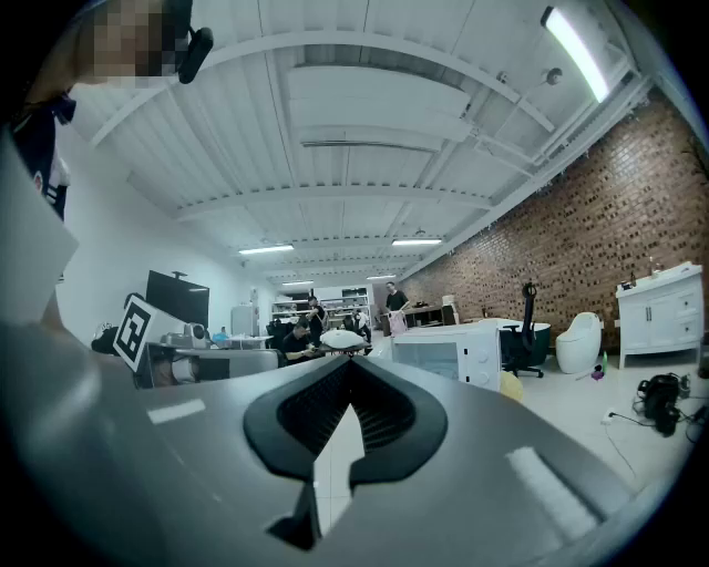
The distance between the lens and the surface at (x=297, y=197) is 7.3 feet.
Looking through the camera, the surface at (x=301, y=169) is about 6.4 feet away.
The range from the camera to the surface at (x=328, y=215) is 10.0 feet.
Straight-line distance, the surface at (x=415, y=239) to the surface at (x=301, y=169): 8.7 feet.
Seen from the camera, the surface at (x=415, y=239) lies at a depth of 11.6 feet.
